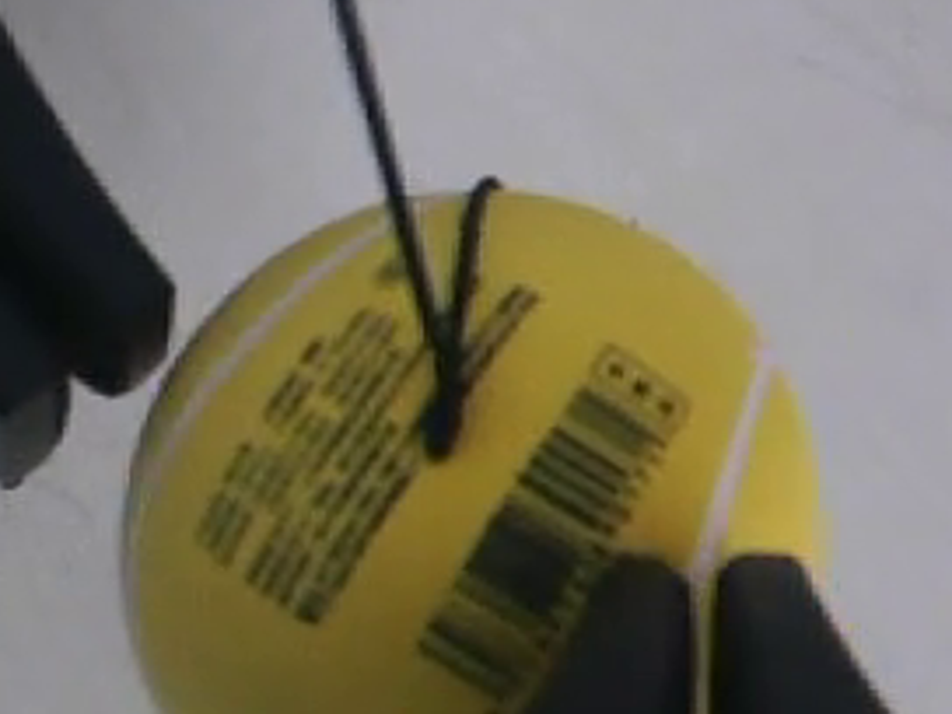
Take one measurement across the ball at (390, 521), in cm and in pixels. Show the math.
Real size ≈ 4.7 cm
Edges: (150, 688), (723, 291)
Size in the image = √((723 − 150)² + (688 − 291)²) = 697 px
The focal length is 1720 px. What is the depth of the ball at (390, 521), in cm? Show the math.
Depth = focal length × real size / size in the image = 1720 × 4.7 / 697 = 11.6 cm
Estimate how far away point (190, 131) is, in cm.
27.8
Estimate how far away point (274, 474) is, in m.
0.117
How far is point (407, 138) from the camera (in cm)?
27.6
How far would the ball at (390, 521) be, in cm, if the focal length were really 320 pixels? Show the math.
Depth = focal length × real size / size in the image = 320 × 4.7 / 697 = 2.2 cm
